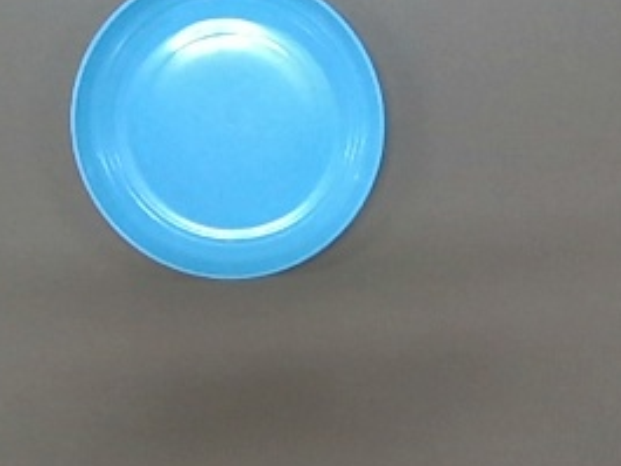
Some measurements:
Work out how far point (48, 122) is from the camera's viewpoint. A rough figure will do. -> Roughly 0.60 metres.
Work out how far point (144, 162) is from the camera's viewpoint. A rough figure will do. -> Roughly 0.60 metres.
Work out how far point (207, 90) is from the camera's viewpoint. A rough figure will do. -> Roughly 0.59 metres.
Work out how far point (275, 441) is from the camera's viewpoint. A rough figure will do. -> Roughly 0.64 metres.
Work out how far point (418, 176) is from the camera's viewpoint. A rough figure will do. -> Roughly 0.61 metres.
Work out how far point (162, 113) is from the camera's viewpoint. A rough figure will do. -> Roughly 0.59 metres.
